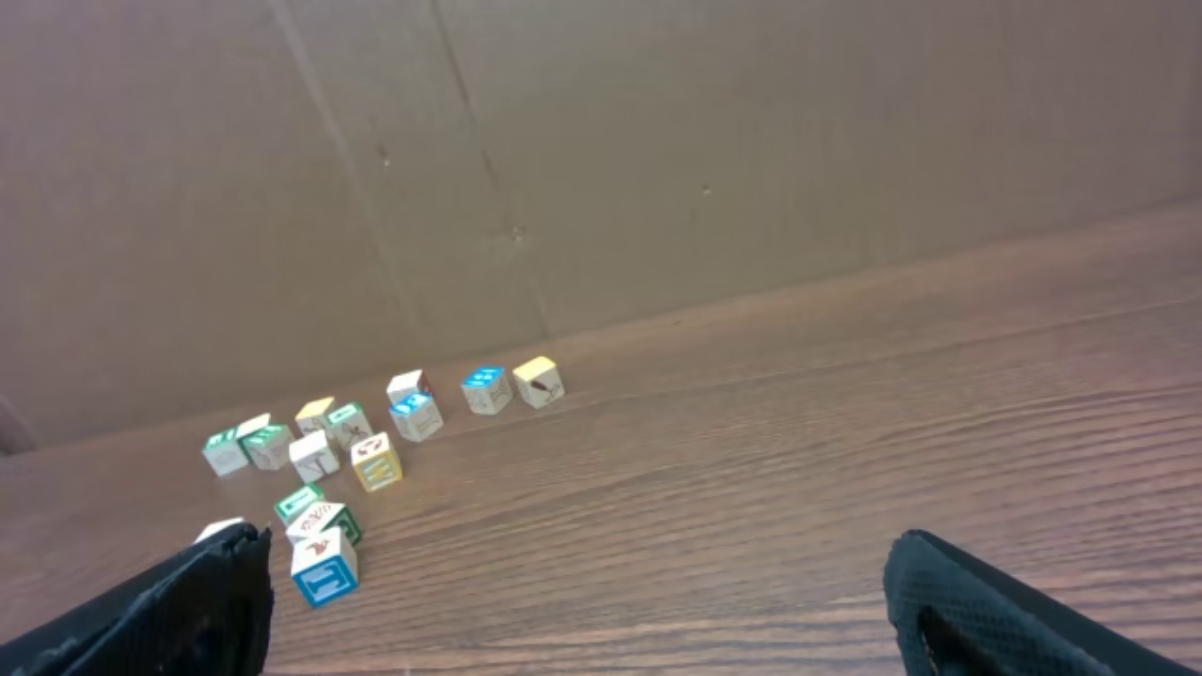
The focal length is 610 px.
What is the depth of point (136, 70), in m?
0.59
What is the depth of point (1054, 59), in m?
0.50
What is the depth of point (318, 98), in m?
0.57
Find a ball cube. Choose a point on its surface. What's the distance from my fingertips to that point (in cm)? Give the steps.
Where the fingertips would meet: at (594, 559), depth ≈ 9.5 cm
Ball cube: at (485, 385), depth ≈ 52.7 cm
Ahead = object depth - fingertip depth = 52.7 - 9.5 = 43.2 cm
Right of the fingertips ≈ -9.5 cm
Down from the fingertips ≈ 0.9 cm
Total distance = √(ahead² + right² + down²) = √(43.2² + (-9.5)² + 0.9²) = 44.2 cm
